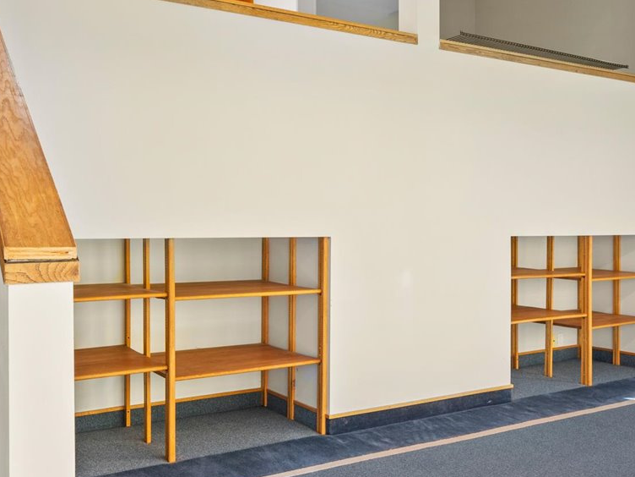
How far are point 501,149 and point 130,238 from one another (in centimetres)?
280

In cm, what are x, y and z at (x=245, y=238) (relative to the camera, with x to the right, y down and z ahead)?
(-48, 1, 470)

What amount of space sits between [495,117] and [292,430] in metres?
2.61

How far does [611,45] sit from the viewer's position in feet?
26.7

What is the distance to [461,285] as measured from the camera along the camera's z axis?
5036 millimetres

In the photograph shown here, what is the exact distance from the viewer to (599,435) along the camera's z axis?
439cm

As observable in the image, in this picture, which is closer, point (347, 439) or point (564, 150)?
point (347, 439)

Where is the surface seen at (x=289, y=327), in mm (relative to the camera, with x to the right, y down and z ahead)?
(-193, 581, 4626)

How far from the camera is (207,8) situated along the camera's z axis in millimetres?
3982

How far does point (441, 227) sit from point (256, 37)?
5.84 ft

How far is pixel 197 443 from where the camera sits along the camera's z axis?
4.10m

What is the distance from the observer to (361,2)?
9080mm

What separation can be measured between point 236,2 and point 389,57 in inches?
44.7

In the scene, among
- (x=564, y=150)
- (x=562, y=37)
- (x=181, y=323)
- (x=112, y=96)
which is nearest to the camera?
(x=112, y=96)

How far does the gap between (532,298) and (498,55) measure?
103 inches

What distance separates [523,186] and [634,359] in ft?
8.47

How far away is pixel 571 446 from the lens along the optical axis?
13.8 feet

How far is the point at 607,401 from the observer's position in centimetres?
528

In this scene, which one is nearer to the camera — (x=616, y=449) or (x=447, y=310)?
(x=616, y=449)

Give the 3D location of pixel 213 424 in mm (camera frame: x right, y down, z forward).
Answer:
(-669, 1183, 4498)

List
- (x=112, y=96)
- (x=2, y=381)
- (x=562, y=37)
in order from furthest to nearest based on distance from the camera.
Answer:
1. (x=562, y=37)
2. (x=112, y=96)
3. (x=2, y=381)

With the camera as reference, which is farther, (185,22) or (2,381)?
(185,22)

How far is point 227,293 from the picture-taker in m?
4.11
